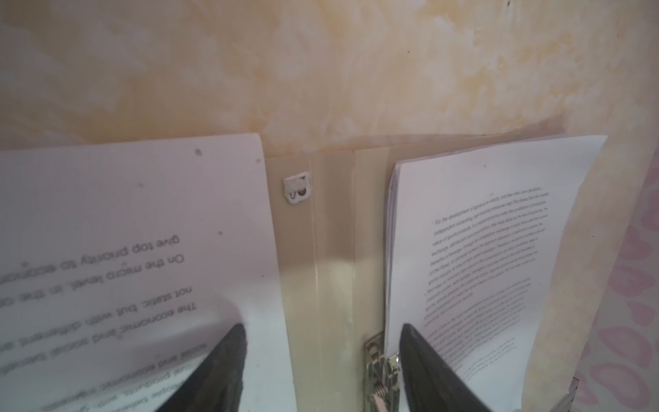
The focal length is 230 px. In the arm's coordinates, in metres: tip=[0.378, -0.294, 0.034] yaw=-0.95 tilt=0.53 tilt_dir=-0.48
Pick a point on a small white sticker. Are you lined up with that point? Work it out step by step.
Small white sticker: at (296, 187)
Spot straight below the gripper: (301, 310)
Gap right in the picture ≈ -0.001 m
Gap up in the picture ≈ 0.056 m
Picture right, in the arm's axes = (cos(yaw), sin(yaw)) = (cos(-0.95), sin(-0.95)) = (0.582, -0.813)
Picture up, in the arm's axes = (-sin(yaw), cos(yaw)) = (0.813, 0.582)
Move = gap right × picture right + gap up × picture up = -0.001 × (0.582, -0.813) + 0.056 × (0.813, 0.582) = (0.045, 0.033) m
New position = tip + move = (0.378, -0.294) + (0.045, 0.033) = (0.423, -0.261) m
Distance to move = √(0.045² + 0.033²) = 0.056 m
Lined up (within 0.02 m)? 0.056 ≥ 0.02, so no
